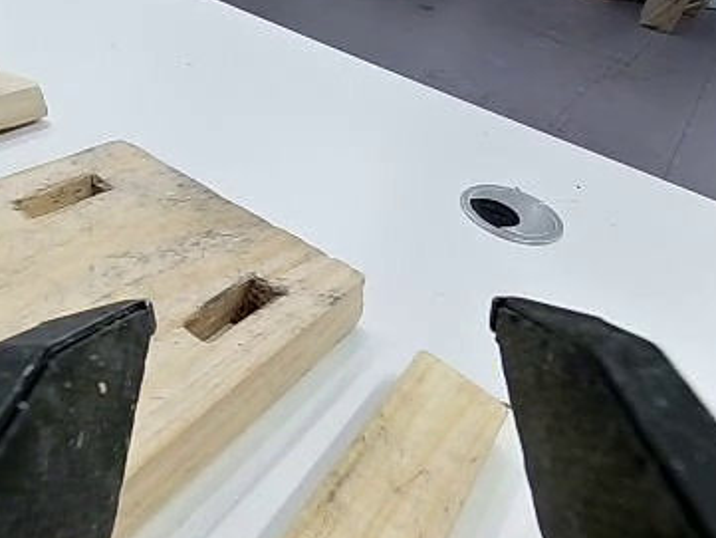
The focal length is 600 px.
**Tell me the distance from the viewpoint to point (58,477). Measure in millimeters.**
about 68 mm

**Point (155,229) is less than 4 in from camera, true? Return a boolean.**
false

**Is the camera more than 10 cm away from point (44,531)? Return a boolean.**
false

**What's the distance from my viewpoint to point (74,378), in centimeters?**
about 7 cm

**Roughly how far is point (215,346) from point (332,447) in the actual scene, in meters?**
about 0.05 m

